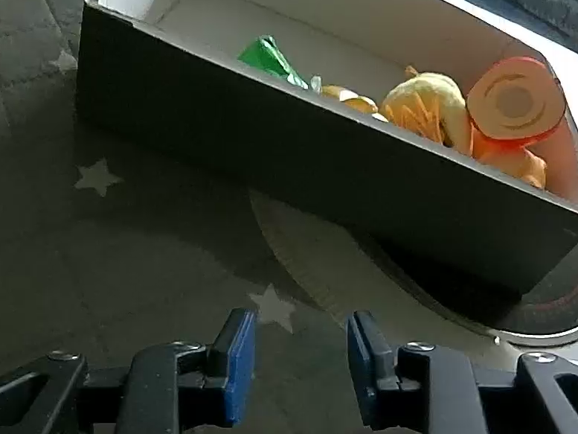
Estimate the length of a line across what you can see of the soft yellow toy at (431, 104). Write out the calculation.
Real span ≈ 4.7 cm
Endpoints: (393, 88), (469, 121)
Apparent span = √((469 - 393)² + (121 - 88)²) = 83 px
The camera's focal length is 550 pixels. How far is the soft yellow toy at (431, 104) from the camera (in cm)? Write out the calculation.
Distance from the camera = focal length × real span / apparent span = 550 × 4.7 / 83 = 31.1 cm
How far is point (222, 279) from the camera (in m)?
0.241
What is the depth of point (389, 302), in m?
0.264
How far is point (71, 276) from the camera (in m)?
0.216
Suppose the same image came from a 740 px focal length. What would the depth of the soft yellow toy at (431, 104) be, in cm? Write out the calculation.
Distance from the camera = focal length × real span / apparent span = 740 × 4.7 / 83 = 41.9 cm
